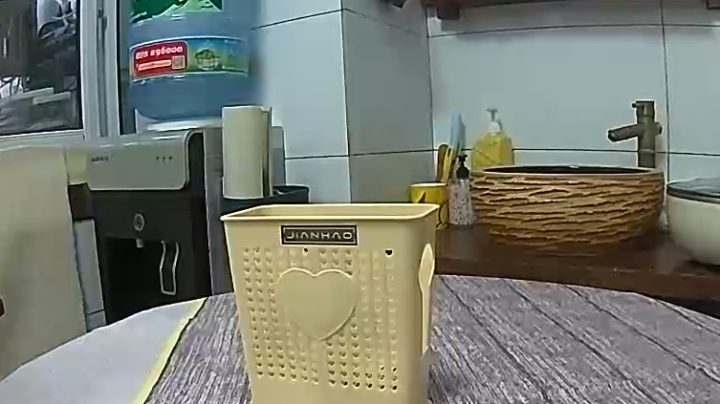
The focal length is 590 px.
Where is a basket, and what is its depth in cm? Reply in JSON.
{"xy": [335, 284], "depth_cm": 38.4}
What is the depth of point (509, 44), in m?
1.31
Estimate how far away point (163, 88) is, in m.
1.05
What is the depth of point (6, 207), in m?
1.00
